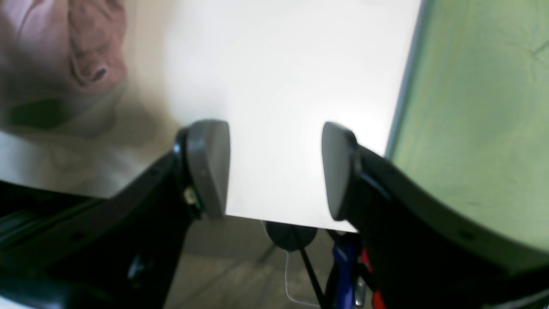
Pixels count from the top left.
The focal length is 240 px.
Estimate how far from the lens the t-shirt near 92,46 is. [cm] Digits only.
17.5
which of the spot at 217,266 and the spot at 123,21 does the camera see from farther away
spot at 217,266
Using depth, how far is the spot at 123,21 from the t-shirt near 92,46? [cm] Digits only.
3.6
